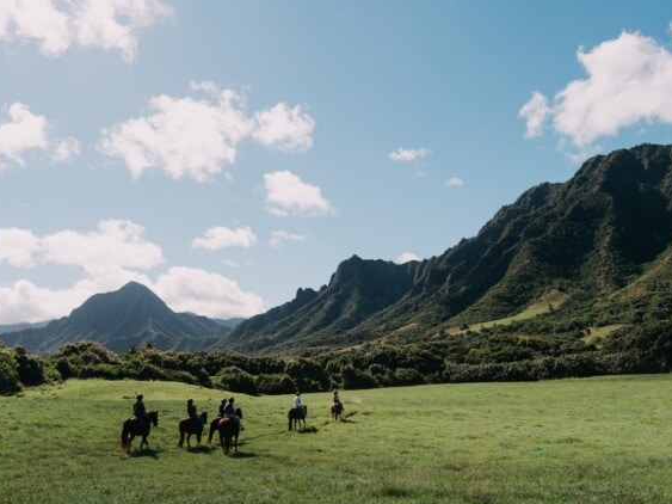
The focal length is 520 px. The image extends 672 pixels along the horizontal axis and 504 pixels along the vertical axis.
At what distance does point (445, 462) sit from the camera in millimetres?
25818

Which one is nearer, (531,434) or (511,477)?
(511,477)

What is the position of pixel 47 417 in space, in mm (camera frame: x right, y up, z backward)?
(-19385, -11148, -36336)

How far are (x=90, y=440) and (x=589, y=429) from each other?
33.3 m

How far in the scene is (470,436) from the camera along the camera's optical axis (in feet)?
115

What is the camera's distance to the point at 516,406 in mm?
56110

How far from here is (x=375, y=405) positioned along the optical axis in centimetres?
5848

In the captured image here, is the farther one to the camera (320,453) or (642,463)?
(320,453)

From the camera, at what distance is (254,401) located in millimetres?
59474

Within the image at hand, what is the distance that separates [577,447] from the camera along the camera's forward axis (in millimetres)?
30246

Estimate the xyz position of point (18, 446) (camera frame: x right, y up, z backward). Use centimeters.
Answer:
(-1613, -990, -2759)

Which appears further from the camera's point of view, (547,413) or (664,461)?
(547,413)

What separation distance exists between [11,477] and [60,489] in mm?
3911

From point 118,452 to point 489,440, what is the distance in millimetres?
22052

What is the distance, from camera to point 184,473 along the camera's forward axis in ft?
77.4

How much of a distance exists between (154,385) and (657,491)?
60.2m

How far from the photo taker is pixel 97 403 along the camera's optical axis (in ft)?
156

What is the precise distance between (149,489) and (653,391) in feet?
209

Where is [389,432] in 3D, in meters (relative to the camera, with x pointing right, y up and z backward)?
(3.83, -12.72, -37.02)

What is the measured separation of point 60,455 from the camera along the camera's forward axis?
1054 inches

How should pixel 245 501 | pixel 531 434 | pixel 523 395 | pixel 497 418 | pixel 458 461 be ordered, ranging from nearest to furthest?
pixel 245 501 → pixel 458 461 → pixel 531 434 → pixel 497 418 → pixel 523 395

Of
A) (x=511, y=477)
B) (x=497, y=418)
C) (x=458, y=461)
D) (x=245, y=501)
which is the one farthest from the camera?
(x=497, y=418)

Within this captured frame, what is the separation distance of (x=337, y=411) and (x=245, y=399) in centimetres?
2035
